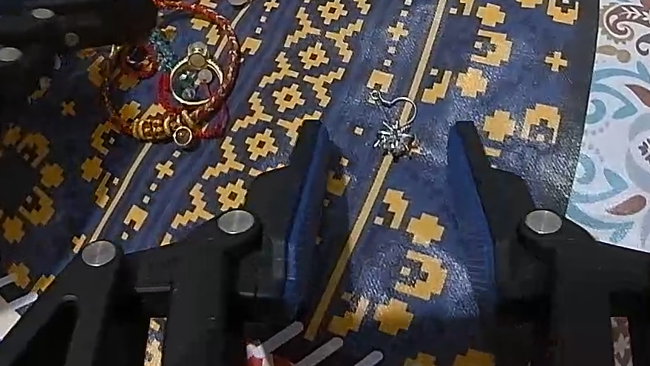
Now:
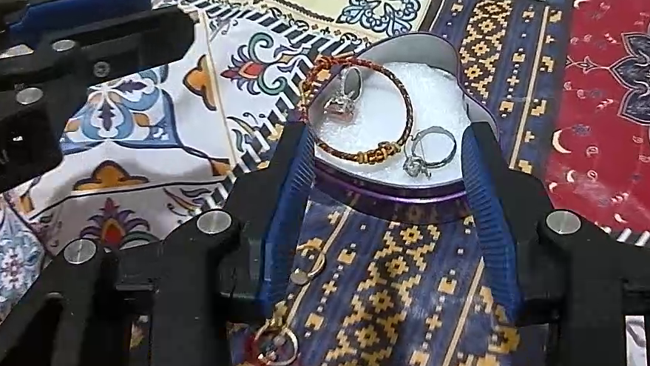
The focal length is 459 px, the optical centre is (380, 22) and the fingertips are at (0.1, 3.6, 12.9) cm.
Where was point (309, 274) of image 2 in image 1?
out of view
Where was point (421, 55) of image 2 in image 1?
out of view
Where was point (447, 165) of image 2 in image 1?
out of view
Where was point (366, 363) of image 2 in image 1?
[310, 88]
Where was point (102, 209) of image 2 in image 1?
out of view
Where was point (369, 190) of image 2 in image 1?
out of view
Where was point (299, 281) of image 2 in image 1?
[235, 1]
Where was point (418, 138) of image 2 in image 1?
out of view
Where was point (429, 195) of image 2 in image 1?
out of view
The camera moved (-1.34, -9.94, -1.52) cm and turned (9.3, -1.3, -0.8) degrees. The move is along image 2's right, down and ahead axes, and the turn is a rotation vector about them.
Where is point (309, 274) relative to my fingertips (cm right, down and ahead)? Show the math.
Match in image 1: out of view, so can't triangulate
Estimated depth ≈ 18.7 cm
Right of the camera ≈ -3.3 cm
Down from the camera ≈ 11.6 cm
From the fingertips = (right, down, depth) - fingertips = (-3.3, 11.6, 18.7) - (0.1, 3.6, 12.9) = (-3.4, 8.0, 5.8) cm
Between the fingers? no
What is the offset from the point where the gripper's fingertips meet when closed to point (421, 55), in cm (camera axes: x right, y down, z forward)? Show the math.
Match in image 1: out of view, so can't triangulate
Estimated depth ≈ 25.5 cm
Right of the camera = (x - centre x) · depth / focal length = (421 - 380) · 25.5 / 459 = 2.3 cm
Down from the camera = (y - centre y) · depth / focal length = (55 - 22) · 25.5 / 459 = 1.8 cm
From the fingertips = (right, down, depth) - fingertips = (2.3, 1.8, 25.5) - (0.1, 3.6, 12.9) = (2.2, -1.8, 12.6) cm
Between the fingers? no
